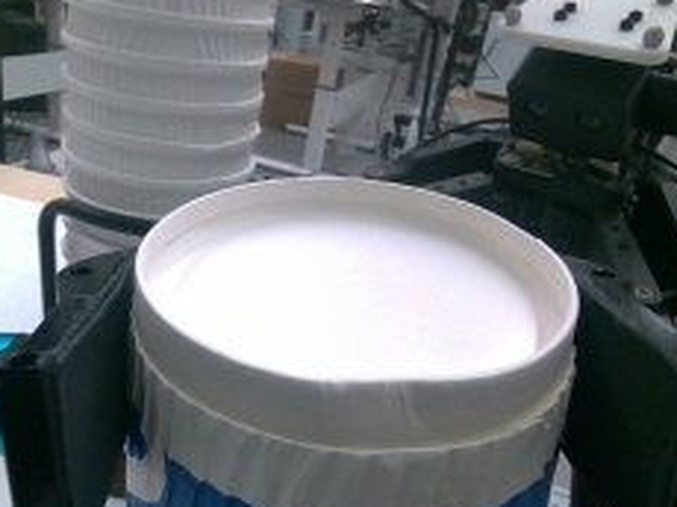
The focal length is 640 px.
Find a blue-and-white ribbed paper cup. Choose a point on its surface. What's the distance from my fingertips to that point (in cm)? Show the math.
Where the fingertips would meet: at (331, 330), depth ≈ 11.4 cm
Blue-and-white ribbed paper cup: at (357, 310), depth ≈ 8.7 cm
Forward = object depth - fingertip depth = 8.7 - 11.4 = -2.7 cm
Right of the fingertips ≈ 0.1 cm
Down from the fingertips ≈ -0.4 cm
Straight-line distance = sqrt(forward^2 + right^2 + down^2) = sqrt((-2.7)^2 + 0.1^2 + (-0.4)^2) = 2.7 cm
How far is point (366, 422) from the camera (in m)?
0.068
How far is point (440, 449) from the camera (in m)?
0.069
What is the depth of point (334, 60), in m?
2.513
